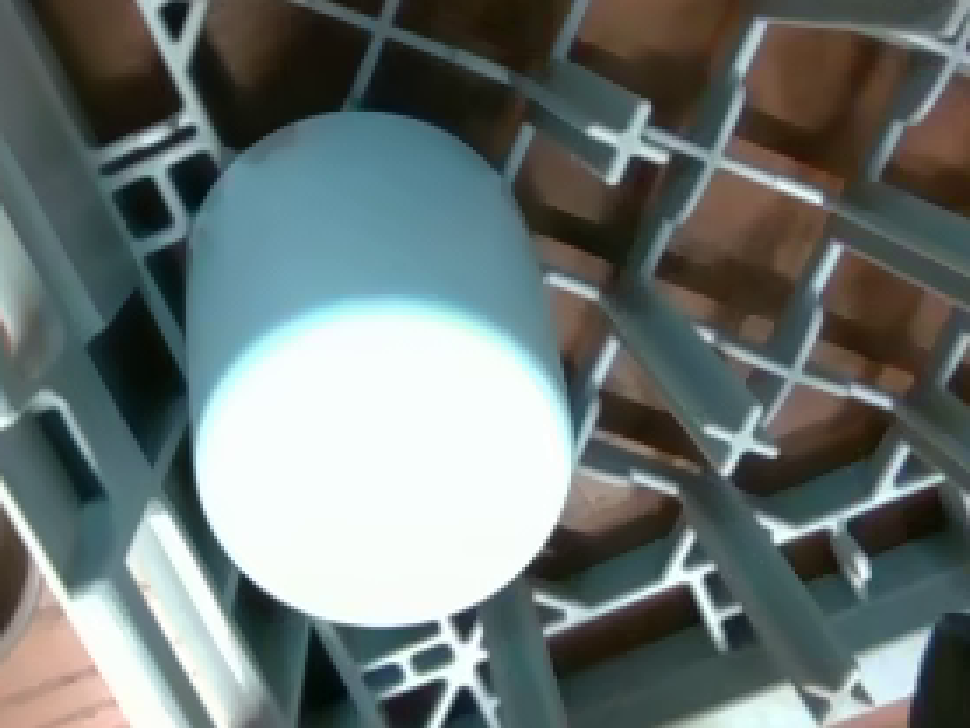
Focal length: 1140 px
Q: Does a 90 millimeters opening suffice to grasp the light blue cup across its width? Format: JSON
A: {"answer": true}
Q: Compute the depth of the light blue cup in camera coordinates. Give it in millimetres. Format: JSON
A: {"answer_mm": 165}
